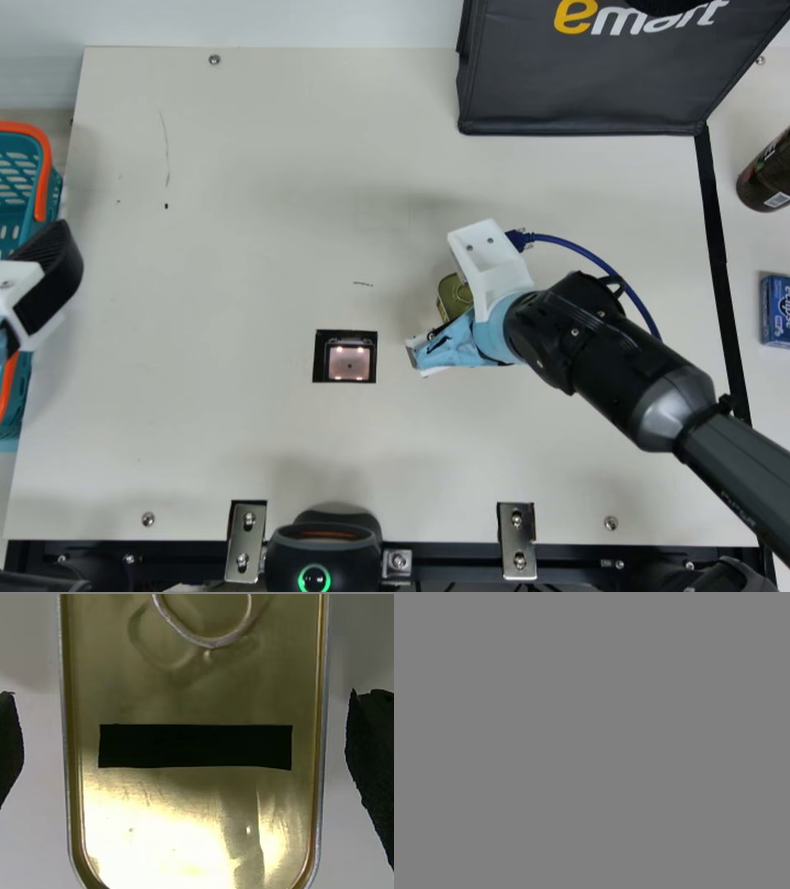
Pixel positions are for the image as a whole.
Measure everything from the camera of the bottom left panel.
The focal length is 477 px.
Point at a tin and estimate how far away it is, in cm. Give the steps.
Pixel: (193, 826)
Edge pixels: (63, 690), (325, 696)
Size in the image = sqrt((325 - 63)**2 + (696 - 690)**2) = 262 px
Physical size ~ 6.1 cm
Depth = focal length * physical size / size in the image = 477 * 6.1 / 262 = 11.1 cm
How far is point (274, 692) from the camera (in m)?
0.109
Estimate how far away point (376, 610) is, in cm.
15.1
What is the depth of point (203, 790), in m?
0.112
